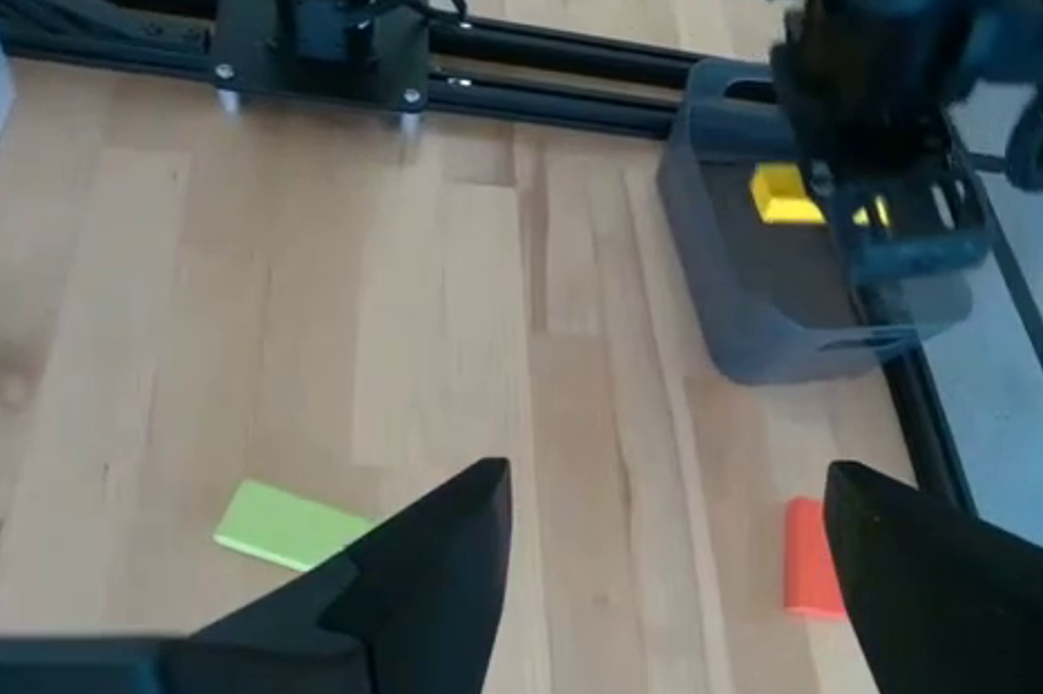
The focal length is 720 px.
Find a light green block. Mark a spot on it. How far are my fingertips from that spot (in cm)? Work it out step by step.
Where the fingertips would meet: at (666, 505), depth ≈ 10.9 cm
Light green block: at (278, 527), depth ≈ 32.6 cm
Forward = object depth - fingertip depth = 32.6 - 10.9 = 21.7 cm
Right of the fingertips ≈ -15.5 cm
Down from the fingertips ≈ 4.8 cm
Distance = √(forward² + right² + down²) = √(21.7² + (-15.5)² + 4.8²) = 27.1 cm
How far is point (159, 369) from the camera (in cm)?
35.6
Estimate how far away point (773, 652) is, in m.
0.376
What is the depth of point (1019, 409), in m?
1.664
